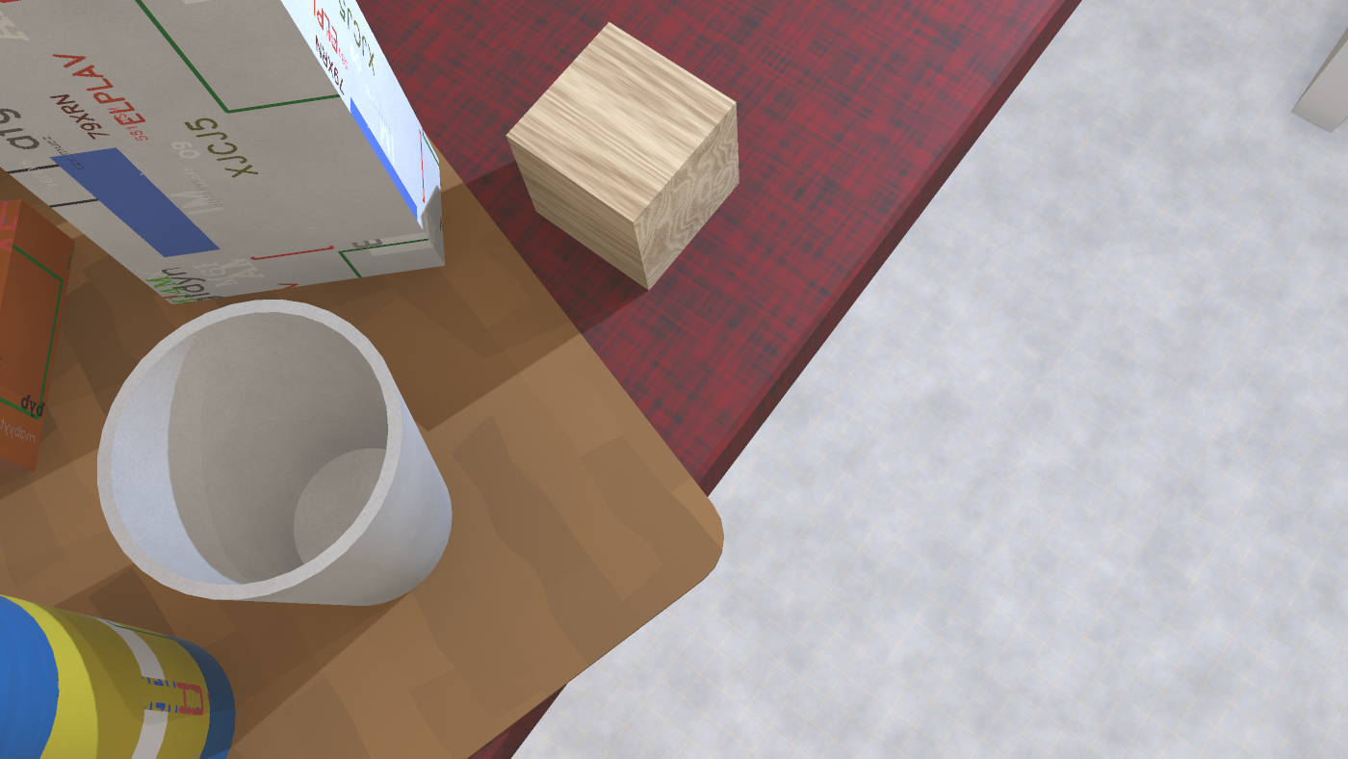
Could you check if the cup at (272, 463) is closer to the camera than 0.4 metres? yes
Work out how far the block at (629, 154) is from the camera's viewpoint. In metres, please. Tell me briefly. 0.298 metres from the camera.
Depth reading at pixel (434, 518) (metres)? Tell me briefly. Depth: 0.287 metres.
I'm trying to figure out if pixel (1040, 523) or pixel (186, 652) is closer to the camera. Which? Tell me briefly. Pixel (186, 652) is closer.
What's the depth to pixel (1145, 379) (metres)? Tell me briefly. 1.227 metres or so.
What's the depth to pixel (616, 585) (metres)? Tell me briefly. 0.304 metres or so.
